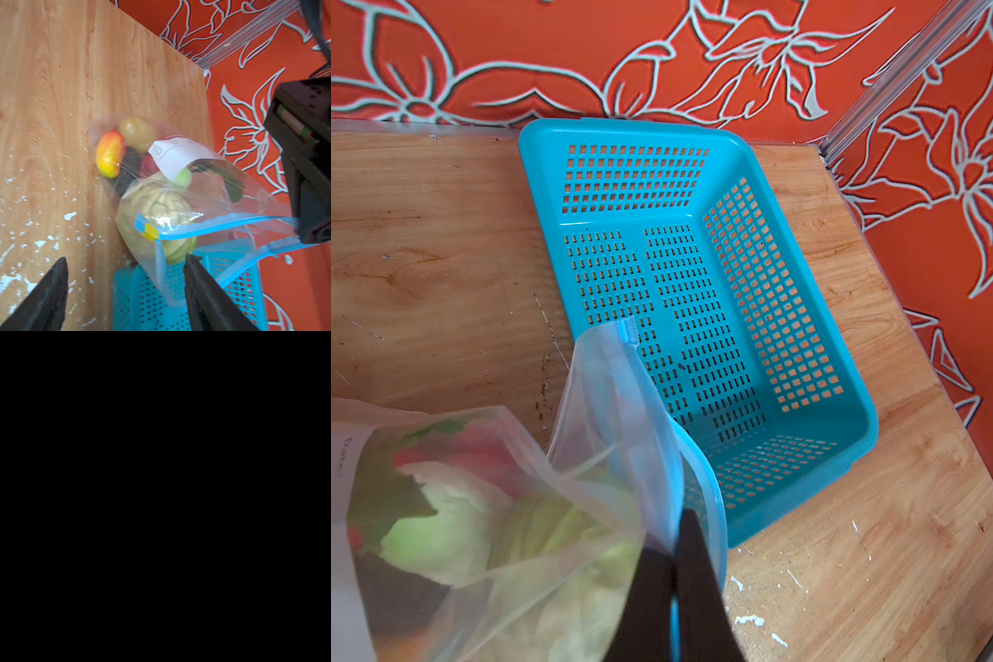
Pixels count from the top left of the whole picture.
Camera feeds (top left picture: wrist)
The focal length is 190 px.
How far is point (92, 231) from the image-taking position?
0.300m

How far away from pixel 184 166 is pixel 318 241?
12.6 cm

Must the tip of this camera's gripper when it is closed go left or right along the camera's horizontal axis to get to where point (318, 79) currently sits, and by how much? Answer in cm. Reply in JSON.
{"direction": "right", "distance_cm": 11.5}

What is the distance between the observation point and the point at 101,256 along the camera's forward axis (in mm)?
304

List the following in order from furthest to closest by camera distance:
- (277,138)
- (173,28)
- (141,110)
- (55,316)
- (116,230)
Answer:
1. (173,28)
2. (141,110)
3. (116,230)
4. (277,138)
5. (55,316)

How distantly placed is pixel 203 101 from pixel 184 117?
154mm

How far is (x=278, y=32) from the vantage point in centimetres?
62.2

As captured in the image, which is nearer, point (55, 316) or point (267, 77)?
point (55, 316)

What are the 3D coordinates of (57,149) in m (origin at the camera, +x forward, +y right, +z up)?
(0.278, -0.180, 0.024)

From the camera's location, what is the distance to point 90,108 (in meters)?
0.340

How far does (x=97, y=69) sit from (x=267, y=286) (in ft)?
2.172

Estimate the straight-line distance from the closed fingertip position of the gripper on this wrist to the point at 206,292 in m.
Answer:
0.040

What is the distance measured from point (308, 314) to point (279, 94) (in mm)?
575

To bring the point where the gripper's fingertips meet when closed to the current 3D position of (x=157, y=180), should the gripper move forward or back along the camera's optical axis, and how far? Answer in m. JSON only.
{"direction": "forward", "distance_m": 0.159}

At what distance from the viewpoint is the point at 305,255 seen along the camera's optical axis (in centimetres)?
52.7

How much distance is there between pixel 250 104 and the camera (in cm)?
64.9

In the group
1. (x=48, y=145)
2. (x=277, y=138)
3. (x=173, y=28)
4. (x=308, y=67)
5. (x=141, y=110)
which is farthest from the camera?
(x=173, y=28)

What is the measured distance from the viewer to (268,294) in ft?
1.841

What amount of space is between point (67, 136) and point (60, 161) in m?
0.044

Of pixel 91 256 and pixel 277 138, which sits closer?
pixel 277 138

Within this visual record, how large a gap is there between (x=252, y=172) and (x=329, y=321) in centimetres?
33.3

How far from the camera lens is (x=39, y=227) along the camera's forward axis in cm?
24.0

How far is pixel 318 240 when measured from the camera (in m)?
0.169

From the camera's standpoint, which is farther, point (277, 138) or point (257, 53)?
point (257, 53)

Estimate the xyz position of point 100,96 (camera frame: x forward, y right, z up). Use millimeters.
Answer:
(364, -137, 136)

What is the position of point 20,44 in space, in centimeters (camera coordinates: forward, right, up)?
(26.0, -23.9, 18.9)

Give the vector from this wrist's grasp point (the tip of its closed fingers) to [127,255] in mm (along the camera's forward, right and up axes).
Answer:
(250, -51, -110)
